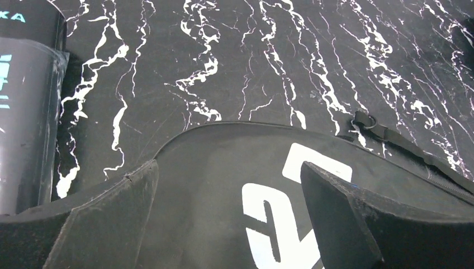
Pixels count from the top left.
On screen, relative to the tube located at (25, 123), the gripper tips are lower.
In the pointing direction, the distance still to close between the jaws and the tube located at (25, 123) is 34 mm.
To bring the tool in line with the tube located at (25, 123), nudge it left.
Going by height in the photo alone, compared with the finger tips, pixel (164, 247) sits lower.
